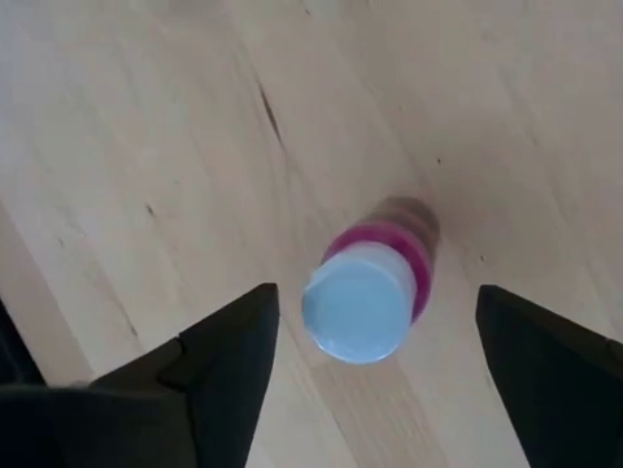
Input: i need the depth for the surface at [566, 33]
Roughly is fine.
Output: About 16 cm.
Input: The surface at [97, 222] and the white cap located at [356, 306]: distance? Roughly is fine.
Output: About 20 cm.
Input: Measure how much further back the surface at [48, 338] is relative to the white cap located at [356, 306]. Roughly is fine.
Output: About 19 cm.
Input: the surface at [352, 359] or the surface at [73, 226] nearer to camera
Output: The surface at [352, 359].
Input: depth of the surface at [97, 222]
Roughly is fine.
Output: About 25 cm.
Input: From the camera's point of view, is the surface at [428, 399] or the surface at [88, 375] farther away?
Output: The surface at [88, 375].
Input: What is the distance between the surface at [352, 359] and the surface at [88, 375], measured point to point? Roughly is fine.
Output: About 24 cm.
